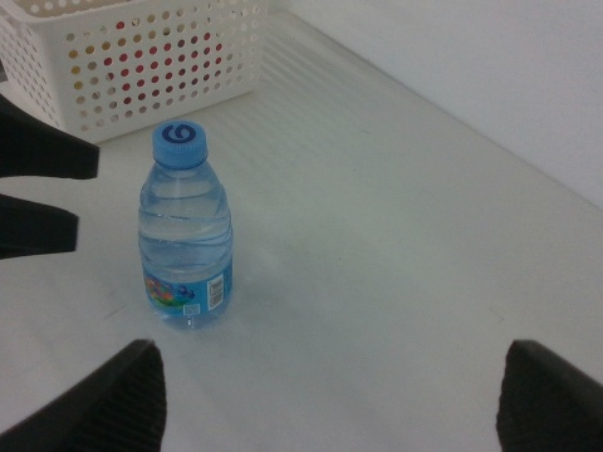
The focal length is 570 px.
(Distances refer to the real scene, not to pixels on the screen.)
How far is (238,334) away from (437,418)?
0.161 metres

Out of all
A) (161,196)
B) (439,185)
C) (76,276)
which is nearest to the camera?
(161,196)

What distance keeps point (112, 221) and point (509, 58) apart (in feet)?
1.459

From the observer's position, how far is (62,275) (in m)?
0.468

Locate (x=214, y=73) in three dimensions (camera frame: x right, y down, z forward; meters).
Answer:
(-0.098, -0.172, 0.641)

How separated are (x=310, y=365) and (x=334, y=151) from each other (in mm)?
280

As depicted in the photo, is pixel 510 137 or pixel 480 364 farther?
pixel 510 137

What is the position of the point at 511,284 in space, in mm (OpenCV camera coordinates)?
(190, 53, 513)

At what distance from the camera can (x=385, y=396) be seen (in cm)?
41.8

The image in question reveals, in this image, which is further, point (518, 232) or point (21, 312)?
point (518, 232)

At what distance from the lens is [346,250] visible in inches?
20.59

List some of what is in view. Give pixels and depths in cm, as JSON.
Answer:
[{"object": "bottle", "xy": [187, 239], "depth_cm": 36.6}, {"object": "dustbin", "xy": [131, 63], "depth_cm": 55.3}]

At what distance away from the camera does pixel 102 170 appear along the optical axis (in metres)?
0.569

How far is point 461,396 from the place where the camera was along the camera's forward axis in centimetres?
42.3

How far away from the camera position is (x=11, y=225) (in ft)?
0.887

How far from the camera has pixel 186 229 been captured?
362 mm

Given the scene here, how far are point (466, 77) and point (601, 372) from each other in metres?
0.368

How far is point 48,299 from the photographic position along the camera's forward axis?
45.0 cm
